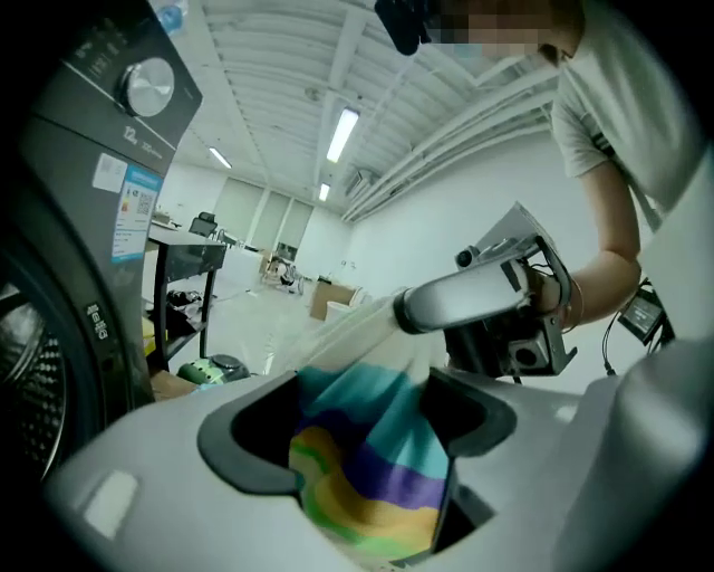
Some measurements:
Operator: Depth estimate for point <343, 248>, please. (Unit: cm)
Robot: 474.3 cm
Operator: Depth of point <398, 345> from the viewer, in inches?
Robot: 3.0 in
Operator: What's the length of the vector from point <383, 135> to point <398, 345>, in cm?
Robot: 267.4 cm
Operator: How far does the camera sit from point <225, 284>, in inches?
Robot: 89.1 in
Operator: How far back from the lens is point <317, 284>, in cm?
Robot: 244.0 cm
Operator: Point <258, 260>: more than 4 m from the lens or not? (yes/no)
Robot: no
